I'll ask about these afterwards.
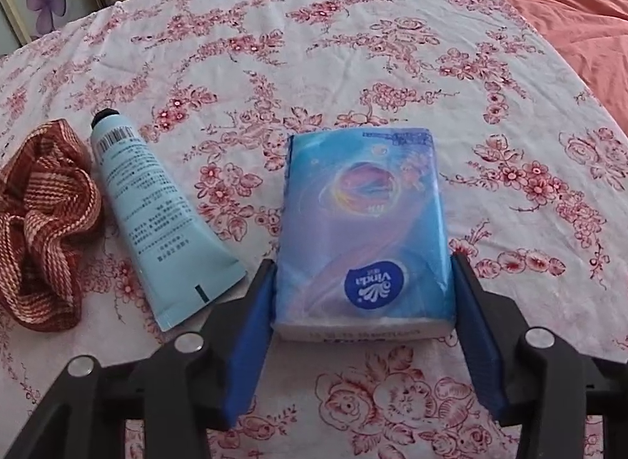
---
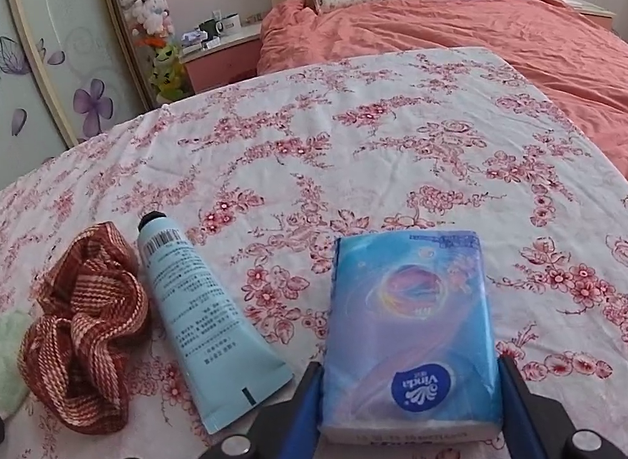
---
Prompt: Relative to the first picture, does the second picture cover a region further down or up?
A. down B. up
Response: B. up

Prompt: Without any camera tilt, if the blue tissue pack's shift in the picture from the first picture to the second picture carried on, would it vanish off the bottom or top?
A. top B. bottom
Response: B. bottom

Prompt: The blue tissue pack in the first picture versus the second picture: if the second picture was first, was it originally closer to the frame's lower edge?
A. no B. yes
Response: B. yes

